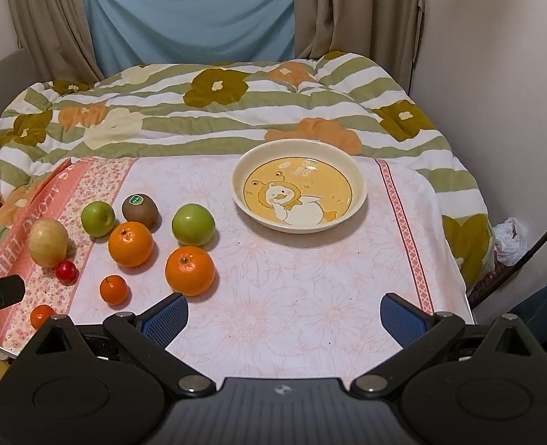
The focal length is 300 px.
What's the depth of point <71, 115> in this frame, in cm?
97.3
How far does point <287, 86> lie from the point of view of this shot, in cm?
103.3
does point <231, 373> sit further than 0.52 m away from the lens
Nope.
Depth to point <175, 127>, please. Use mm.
922
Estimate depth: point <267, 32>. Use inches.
54.9
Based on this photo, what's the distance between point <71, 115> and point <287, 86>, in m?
0.882
